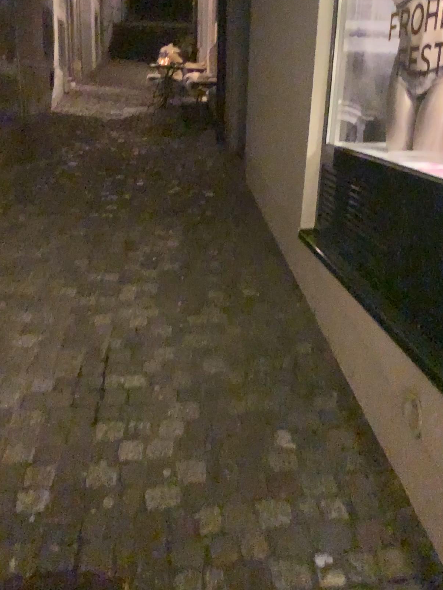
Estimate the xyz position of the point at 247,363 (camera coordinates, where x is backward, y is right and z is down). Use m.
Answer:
(-2.57, 0.11, 0.30)

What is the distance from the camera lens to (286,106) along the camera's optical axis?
3.38 m

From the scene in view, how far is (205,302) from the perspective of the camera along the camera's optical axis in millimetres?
3134

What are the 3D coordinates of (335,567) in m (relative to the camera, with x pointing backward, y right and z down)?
(-1.62, 0.30, 0.73)

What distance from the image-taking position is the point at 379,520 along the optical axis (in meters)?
1.77

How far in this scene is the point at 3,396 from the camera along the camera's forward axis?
228cm

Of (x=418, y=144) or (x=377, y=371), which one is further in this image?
(x=418, y=144)

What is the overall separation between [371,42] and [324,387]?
171cm

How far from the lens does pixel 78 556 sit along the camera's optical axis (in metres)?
1.65

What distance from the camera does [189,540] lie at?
1.71 meters

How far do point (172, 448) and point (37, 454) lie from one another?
18.0 inches

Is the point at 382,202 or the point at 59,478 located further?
the point at 382,202

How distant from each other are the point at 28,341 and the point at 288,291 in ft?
4.59

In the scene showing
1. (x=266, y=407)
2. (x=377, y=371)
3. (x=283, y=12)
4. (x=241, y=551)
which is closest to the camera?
(x=241, y=551)

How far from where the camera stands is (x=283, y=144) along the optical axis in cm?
346

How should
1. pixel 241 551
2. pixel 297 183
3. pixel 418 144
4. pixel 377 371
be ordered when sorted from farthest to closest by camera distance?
pixel 297 183 > pixel 418 144 > pixel 377 371 > pixel 241 551

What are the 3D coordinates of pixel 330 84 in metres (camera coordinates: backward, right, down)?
(-2.94, 0.55, -1.07)

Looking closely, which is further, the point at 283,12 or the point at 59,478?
the point at 283,12

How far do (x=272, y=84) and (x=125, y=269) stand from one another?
172 cm

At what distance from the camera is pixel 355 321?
7.29ft

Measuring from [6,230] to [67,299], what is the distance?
1.18m

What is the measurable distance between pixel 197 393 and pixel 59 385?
563mm

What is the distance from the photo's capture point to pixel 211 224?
431cm
